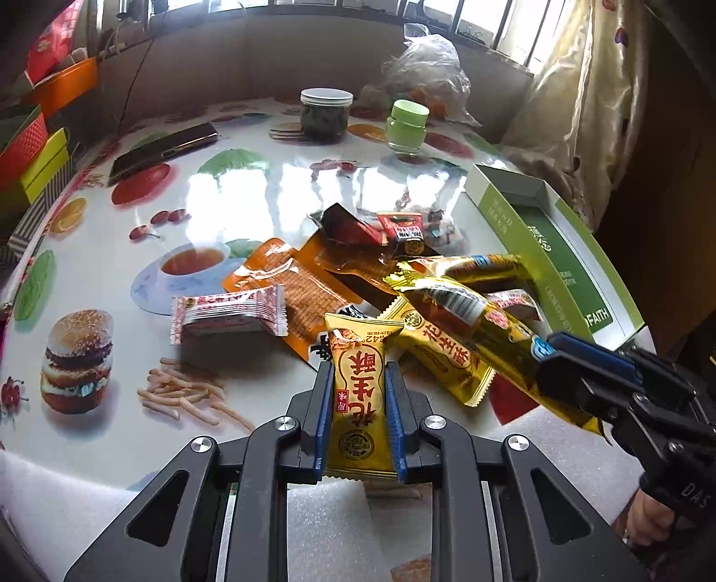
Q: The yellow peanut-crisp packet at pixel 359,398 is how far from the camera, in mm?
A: 106 millimetres
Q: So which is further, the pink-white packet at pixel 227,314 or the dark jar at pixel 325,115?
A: the dark jar
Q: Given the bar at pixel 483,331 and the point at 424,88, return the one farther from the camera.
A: the point at 424,88
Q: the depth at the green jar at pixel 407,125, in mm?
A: 298 millimetres
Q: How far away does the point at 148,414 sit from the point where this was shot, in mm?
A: 117 millimetres
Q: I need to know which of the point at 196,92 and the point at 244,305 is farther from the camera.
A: the point at 196,92
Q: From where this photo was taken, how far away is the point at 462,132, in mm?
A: 441 millimetres
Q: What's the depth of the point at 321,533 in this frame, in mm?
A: 99 millimetres
